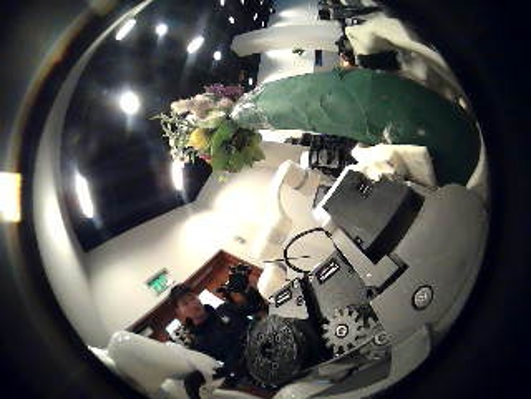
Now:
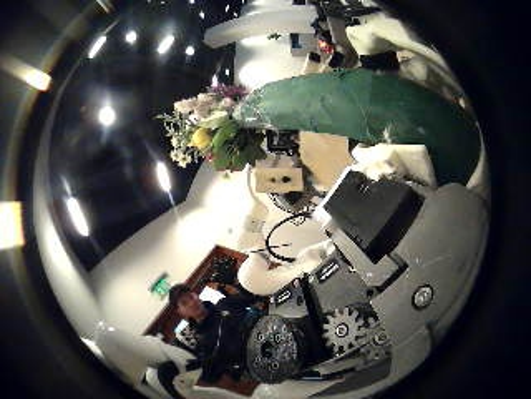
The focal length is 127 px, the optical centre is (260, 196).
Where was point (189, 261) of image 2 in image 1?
[191, 262]
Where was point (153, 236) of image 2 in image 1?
[157, 232]
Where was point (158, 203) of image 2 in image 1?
[166, 200]
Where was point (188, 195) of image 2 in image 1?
[197, 197]
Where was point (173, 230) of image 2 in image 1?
[178, 228]
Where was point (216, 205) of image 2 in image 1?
[224, 210]
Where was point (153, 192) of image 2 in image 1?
[162, 188]
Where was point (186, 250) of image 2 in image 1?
[189, 250]
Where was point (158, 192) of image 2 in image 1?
[167, 189]
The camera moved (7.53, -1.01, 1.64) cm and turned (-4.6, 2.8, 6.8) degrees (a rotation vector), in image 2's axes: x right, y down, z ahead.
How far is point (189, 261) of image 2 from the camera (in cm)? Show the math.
Same point in image 1: (191, 262)
Lens distortion: too large to triangulate
Depth ≈ 154.5 cm
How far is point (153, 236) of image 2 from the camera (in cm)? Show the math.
Same point in image 1: (157, 232)
Lens distortion: too large to triangulate
Depth ≈ 186.3 cm
